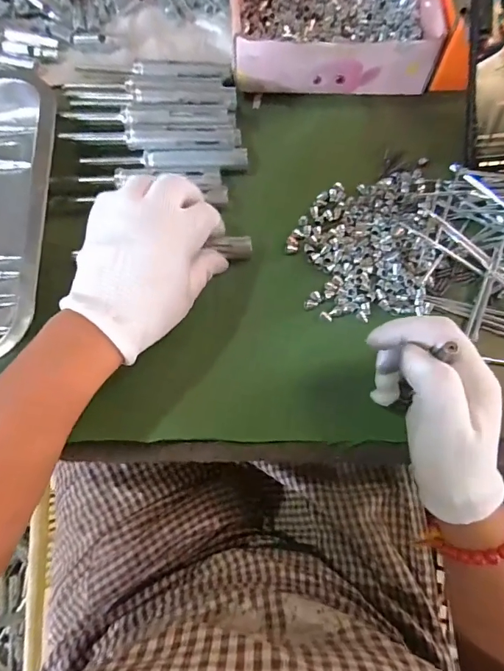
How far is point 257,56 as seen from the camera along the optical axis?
1.131 feet

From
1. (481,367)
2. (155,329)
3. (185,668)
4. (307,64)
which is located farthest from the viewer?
(307,64)

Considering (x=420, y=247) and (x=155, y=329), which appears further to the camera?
(x=420, y=247)

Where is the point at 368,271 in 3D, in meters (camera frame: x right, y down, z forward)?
(0.095, -0.052, 0.332)

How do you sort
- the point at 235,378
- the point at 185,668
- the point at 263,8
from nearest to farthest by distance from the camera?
the point at 185,668, the point at 235,378, the point at 263,8

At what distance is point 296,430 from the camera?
12.22 inches

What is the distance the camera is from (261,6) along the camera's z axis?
39.4 centimetres

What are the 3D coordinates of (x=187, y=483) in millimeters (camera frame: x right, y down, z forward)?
(-70, 165, 457)

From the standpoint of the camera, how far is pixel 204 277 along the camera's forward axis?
12.68 inches

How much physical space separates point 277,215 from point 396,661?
1.024 feet

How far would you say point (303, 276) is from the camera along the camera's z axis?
1.110 ft

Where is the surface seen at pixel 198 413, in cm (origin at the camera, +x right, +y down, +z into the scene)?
(-4.0, 5.9, 31.0)

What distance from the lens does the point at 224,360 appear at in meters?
0.32

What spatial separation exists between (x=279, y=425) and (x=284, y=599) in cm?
11.6

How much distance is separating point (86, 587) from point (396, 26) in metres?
0.61

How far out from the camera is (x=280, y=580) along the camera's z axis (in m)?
0.35

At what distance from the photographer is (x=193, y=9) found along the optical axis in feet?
1.39

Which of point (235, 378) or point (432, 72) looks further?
point (432, 72)

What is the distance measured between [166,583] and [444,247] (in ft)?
1.28

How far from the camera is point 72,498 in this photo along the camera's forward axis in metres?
0.44

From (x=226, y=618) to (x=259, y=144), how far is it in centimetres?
37.6

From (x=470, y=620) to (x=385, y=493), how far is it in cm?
14.3

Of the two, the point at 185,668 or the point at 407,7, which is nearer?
the point at 185,668
